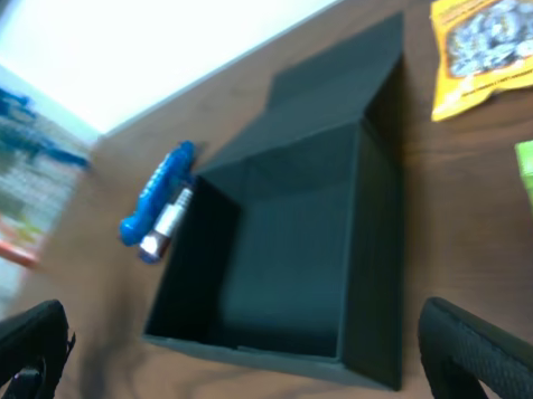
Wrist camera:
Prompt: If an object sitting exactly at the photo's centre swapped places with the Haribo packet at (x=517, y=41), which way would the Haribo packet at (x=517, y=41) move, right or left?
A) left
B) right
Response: A) left

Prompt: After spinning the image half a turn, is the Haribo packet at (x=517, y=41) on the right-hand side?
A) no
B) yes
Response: A) no

